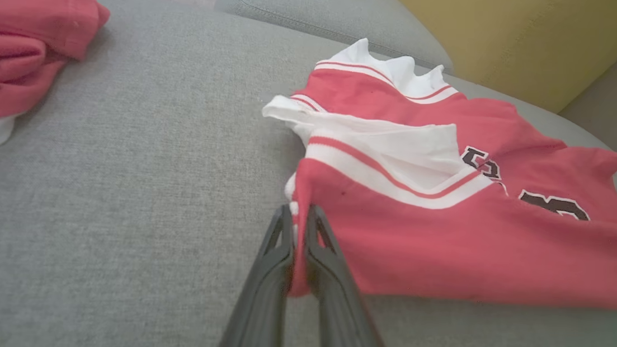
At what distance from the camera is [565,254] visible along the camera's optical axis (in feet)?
0.588

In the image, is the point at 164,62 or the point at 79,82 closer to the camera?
the point at 79,82

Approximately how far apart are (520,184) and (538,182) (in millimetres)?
27

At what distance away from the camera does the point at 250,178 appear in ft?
0.531

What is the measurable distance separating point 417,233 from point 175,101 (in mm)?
173

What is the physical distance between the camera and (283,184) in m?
0.166

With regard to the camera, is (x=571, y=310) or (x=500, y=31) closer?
(x=571, y=310)

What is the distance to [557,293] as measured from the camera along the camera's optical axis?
0.159 metres

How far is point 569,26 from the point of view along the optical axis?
0.548 meters

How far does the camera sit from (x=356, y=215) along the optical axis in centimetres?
13.3

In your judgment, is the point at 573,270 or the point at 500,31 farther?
the point at 500,31

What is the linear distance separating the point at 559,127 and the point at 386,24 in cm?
38.2

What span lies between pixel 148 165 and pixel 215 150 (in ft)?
0.124

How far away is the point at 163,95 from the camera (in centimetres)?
18.2

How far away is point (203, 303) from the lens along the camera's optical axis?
0.384 feet

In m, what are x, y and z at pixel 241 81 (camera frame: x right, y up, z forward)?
(-0.055, 0.076, 0.221)

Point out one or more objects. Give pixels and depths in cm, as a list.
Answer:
- yellow cushion (527, 27): 56.3 cm

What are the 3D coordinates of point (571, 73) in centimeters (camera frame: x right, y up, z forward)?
(61.6, 23.3, 63.0)
